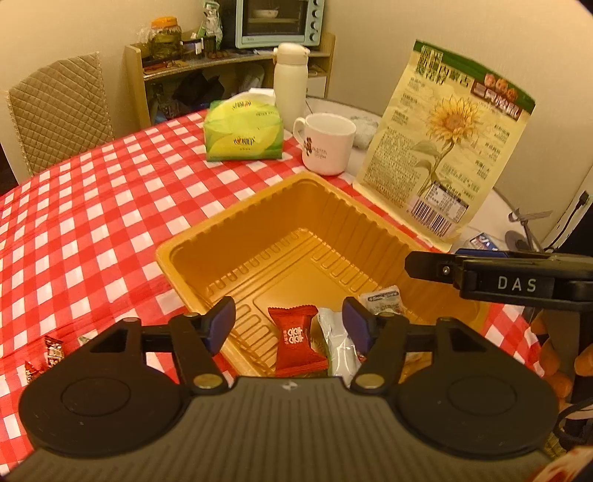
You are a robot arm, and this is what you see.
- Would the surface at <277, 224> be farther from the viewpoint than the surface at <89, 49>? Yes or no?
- no
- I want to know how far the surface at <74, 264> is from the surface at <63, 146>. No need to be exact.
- 91 cm
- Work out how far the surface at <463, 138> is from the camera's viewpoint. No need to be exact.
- 30 cm
